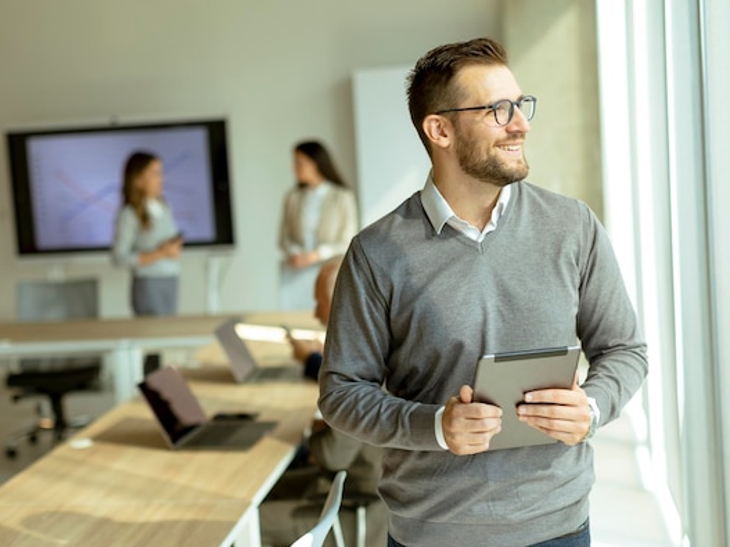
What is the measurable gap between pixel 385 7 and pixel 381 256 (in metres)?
6.79

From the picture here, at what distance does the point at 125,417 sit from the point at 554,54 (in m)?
4.85

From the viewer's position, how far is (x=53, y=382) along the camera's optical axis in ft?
20.7

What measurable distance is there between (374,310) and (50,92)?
25.0ft

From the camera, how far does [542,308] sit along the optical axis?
6.52ft

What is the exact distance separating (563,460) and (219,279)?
710 cm

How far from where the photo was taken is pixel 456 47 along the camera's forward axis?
2018 mm

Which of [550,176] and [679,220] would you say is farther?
[550,176]

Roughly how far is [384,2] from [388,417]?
698 centimetres

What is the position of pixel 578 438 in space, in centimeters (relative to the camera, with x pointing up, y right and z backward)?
(-28, 36, -189)

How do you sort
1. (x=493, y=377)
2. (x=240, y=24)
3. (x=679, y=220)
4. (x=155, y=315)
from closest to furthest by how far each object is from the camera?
(x=493, y=377), (x=679, y=220), (x=155, y=315), (x=240, y=24)

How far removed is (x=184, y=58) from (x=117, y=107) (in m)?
0.70

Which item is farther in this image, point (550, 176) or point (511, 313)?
point (550, 176)

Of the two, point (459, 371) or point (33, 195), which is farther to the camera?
point (33, 195)

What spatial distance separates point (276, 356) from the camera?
16.3ft

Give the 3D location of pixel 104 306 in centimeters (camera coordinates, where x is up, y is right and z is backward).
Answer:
(-28, -216, -910)

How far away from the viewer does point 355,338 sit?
80.3 inches

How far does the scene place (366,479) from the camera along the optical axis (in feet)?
11.7

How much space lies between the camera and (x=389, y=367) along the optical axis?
209 cm

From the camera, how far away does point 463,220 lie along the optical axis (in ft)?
6.69

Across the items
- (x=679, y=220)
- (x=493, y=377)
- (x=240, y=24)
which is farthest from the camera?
(x=240, y=24)

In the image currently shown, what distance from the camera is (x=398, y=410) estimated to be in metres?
1.95

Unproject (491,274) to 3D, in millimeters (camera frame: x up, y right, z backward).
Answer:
(-3, 228, -1998)
